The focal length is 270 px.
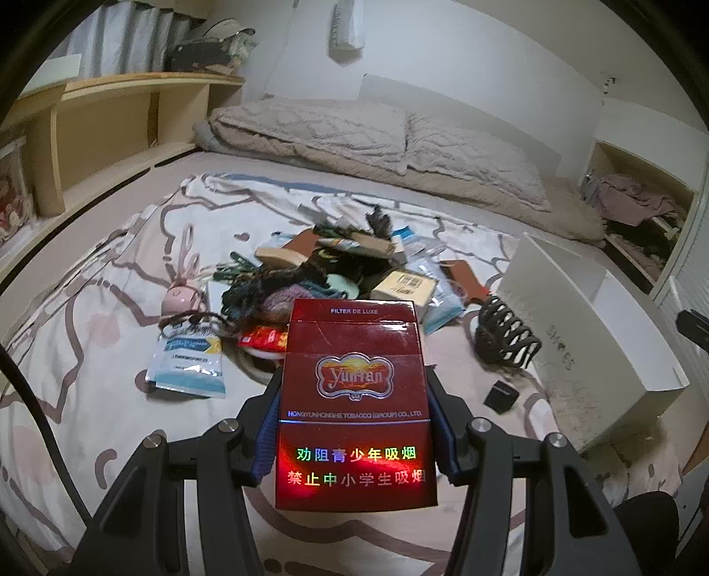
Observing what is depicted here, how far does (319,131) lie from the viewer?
78.4 centimetres

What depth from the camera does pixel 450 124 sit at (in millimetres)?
902

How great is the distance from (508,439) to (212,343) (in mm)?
222

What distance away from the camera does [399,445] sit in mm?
82

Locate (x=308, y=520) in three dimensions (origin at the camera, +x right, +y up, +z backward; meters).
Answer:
(-0.028, -0.139, -0.132)

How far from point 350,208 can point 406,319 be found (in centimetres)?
44.6

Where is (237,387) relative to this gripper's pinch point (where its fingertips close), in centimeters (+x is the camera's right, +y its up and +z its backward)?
(-9.3, -3.4, -7.2)

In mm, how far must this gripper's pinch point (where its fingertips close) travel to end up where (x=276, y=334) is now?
108

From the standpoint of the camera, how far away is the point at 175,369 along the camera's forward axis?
17.6 cm

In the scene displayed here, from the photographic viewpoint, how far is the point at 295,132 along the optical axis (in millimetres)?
771

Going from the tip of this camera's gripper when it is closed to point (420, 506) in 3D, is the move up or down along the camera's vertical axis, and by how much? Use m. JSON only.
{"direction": "down", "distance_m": 0.032}

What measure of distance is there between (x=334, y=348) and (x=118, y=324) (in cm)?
24.3

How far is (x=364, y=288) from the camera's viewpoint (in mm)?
306

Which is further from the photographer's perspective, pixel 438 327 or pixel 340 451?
pixel 438 327

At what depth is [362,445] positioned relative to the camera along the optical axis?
82 millimetres

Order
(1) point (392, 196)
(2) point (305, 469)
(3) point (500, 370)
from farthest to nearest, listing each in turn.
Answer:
1. (1) point (392, 196)
2. (3) point (500, 370)
3. (2) point (305, 469)

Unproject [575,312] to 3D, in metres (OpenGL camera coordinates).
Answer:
(0.247, -0.010, -0.225)

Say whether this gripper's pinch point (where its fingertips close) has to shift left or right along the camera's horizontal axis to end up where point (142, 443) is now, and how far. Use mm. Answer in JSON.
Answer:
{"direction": "left", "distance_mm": 65}

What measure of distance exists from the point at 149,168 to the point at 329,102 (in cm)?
72.9

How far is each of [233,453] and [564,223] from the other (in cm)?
134.3

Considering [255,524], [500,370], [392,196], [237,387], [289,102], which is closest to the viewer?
[255,524]

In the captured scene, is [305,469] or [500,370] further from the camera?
[500,370]

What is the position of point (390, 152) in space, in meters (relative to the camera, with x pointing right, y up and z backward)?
(0.134, 0.514, -0.821)

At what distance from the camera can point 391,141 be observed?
2.713ft

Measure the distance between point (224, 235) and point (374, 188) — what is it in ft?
1.724

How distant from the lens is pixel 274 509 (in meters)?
0.132
